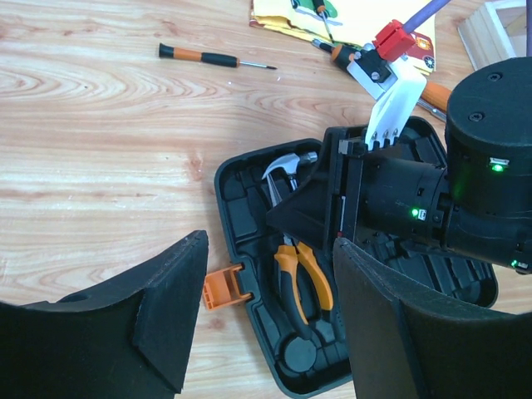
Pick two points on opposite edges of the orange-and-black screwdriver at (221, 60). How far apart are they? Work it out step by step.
Actual size ~ 14.0 cm
Endpoints: (158, 49), (273, 69)
Size in pixels = sqrt((273 - 158)**2 + (69 - 49)**2) = 117 px
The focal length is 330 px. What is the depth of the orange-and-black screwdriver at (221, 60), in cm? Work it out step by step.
Distance from the camera = focal length * actual size / size in pixels = 330 * 14.0 / 117 = 39.5 cm
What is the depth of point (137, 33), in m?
0.382
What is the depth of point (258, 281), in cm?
32.8
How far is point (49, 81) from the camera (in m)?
0.346
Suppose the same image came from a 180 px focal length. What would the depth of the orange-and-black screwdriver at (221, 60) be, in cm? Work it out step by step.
Distance from the camera = focal length * actual size / size in pixels = 180 * 14.0 / 117 = 21.5 cm
